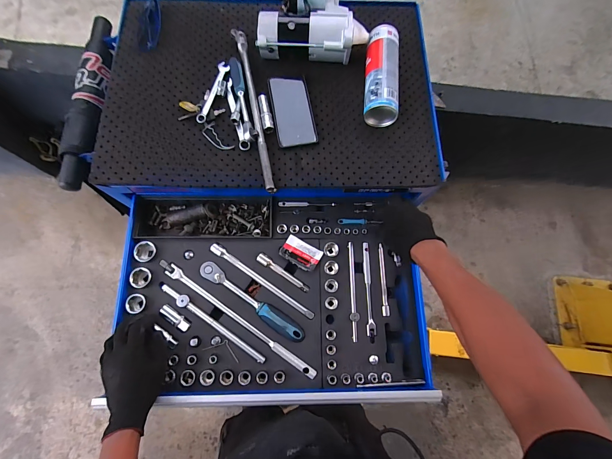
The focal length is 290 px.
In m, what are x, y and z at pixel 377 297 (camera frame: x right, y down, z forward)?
(0.146, 0.140, 0.601)

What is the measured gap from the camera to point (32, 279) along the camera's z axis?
1.45m

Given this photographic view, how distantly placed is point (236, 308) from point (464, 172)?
1.45 m

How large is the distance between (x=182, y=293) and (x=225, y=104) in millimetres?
397

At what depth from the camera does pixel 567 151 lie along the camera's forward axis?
4.638 feet

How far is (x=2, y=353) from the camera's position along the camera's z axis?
1.34 metres

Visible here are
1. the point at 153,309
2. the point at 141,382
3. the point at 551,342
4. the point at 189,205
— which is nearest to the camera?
the point at 141,382

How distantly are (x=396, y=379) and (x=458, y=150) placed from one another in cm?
130.3

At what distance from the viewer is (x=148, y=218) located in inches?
25.80

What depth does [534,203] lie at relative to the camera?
160.9cm

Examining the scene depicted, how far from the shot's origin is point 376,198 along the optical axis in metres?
0.66

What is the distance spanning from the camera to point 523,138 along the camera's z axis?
1383 mm

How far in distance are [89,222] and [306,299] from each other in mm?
1507

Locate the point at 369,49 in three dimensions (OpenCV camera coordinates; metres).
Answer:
(0.133, -0.377, 0.618)

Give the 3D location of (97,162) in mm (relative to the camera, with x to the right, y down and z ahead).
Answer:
(-396, -127, 558)

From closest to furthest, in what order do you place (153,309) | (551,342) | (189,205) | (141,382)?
(141,382), (153,309), (189,205), (551,342)

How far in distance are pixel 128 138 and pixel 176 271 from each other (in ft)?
0.91

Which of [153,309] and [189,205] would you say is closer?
[153,309]

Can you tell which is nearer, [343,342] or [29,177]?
[343,342]

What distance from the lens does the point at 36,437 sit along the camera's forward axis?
1250 millimetres

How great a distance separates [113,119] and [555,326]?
2013 millimetres

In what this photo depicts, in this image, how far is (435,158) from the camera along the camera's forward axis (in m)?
0.59
